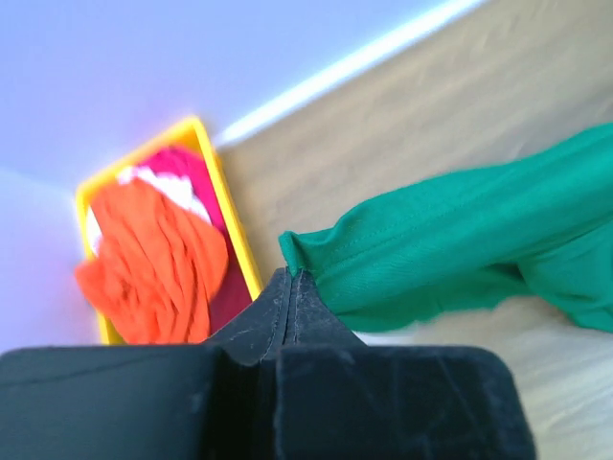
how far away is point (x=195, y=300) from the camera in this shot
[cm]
47.4 cm
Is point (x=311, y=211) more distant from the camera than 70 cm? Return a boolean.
False
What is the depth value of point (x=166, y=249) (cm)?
48.2 cm
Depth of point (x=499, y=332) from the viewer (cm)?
42.7 cm
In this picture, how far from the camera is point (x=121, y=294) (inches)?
19.4 in
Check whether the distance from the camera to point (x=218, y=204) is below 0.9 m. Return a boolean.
True
